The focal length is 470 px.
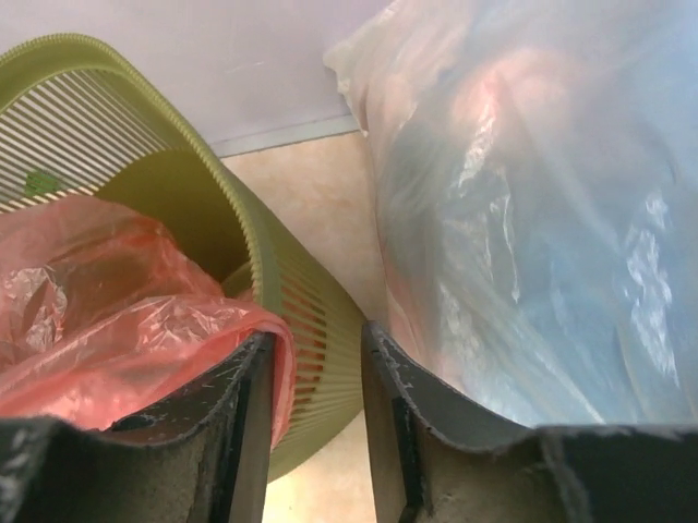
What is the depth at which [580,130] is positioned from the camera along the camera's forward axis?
7.43 inches

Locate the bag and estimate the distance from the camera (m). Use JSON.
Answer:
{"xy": [34, 316], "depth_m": 0.212}

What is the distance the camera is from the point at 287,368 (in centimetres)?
15.3

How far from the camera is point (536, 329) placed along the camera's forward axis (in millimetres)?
206

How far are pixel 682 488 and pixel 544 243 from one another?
0.584 feet

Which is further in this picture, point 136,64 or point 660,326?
point 136,64

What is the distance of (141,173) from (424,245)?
0.213 meters

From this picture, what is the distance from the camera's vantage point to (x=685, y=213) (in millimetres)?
159

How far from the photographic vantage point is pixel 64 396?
159mm

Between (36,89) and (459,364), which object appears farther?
(36,89)

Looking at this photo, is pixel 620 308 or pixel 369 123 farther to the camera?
pixel 369 123

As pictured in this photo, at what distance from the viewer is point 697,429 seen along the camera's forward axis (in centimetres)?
3.5

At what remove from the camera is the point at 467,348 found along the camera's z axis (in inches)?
8.93

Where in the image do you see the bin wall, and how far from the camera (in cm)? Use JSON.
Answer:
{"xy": [11, 121], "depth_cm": 26.4}

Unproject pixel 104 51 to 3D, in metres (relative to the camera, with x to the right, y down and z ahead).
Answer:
(-0.115, -0.099, 0.217)

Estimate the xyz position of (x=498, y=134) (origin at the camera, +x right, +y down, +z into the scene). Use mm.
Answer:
(67, -57, 215)

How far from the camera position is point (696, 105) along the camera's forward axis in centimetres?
16.5

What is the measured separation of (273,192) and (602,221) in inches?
15.69

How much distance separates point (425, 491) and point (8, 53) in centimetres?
29.4
